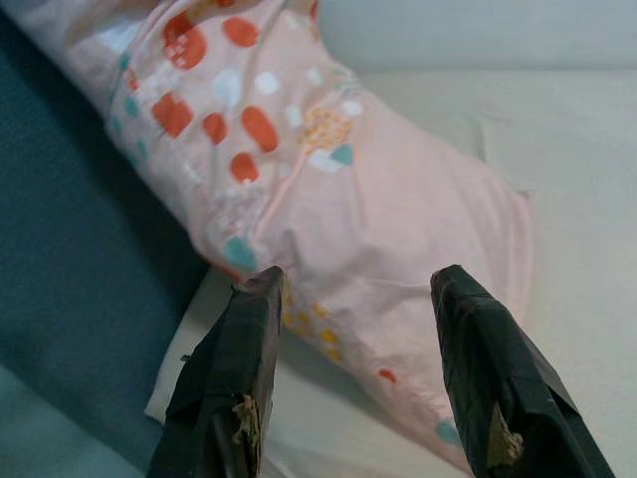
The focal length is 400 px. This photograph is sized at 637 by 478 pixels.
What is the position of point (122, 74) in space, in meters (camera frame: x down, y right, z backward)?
(-0.110, -0.136, -0.276)

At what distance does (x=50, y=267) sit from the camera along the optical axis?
377 millimetres

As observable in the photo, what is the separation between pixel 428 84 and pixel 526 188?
17.16 inches

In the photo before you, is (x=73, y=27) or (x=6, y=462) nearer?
(x=73, y=27)

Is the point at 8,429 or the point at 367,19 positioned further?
the point at 367,19

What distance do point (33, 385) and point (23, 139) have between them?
265 mm

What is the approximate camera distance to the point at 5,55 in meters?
0.321

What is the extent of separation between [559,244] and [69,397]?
0.583 m

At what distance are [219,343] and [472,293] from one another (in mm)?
54

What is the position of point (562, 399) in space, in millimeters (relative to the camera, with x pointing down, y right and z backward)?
(27, 40, -65)

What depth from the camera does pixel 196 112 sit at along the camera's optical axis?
0.286 metres

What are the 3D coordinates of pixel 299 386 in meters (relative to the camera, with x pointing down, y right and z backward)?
(0.160, -0.021, -0.417)

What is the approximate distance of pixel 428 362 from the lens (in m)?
0.306

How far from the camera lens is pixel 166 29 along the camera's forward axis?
0.902 feet

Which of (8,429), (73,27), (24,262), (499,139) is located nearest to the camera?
(73,27)

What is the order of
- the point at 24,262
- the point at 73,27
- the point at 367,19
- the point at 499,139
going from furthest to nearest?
the point at 367,19, the point at 499,139, the point at 24,262, the point at 73,27

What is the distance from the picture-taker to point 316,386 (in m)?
0.413

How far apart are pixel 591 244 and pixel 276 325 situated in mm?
492

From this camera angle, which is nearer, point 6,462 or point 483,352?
point 483,352

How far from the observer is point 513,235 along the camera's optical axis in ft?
1.300

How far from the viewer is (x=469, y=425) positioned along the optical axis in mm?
81

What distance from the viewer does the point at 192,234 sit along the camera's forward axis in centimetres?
31.6

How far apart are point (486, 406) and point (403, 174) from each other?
30.7cm
